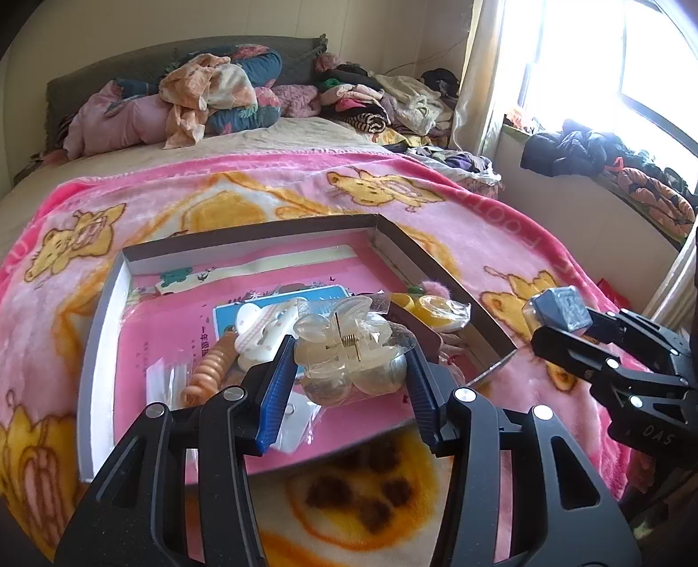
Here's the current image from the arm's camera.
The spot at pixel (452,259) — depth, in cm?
About 33.7 cm
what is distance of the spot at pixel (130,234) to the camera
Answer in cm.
About 28.6 cm
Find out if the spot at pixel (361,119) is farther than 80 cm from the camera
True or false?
True
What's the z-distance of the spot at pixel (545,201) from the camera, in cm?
About 127.1 cm
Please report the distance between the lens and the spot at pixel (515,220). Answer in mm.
About 446 mm
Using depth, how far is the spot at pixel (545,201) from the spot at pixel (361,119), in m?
About 1.195 m
